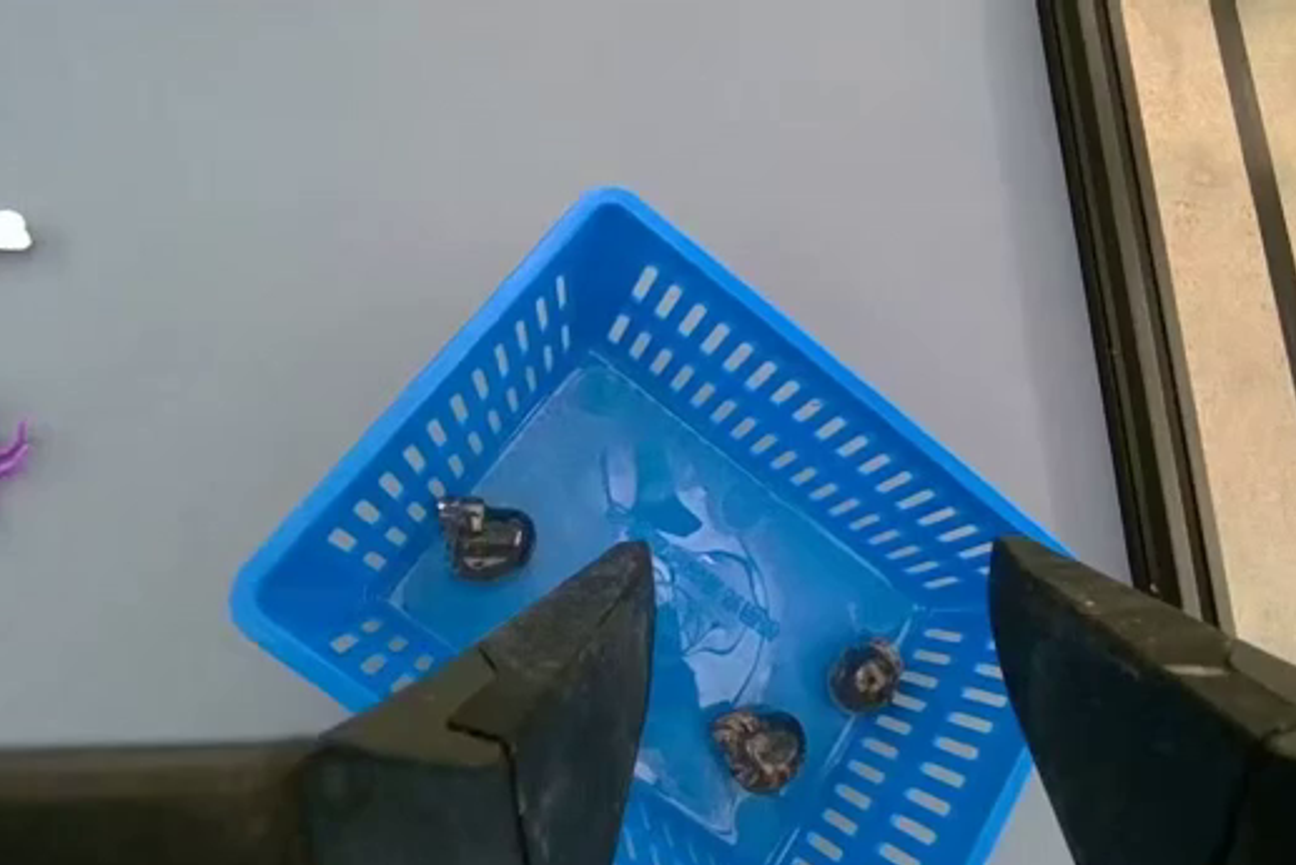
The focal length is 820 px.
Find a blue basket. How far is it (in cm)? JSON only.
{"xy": [630, 404], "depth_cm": 22.4}
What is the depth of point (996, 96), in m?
0.288
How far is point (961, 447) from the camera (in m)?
0.255
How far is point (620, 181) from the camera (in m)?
0.238
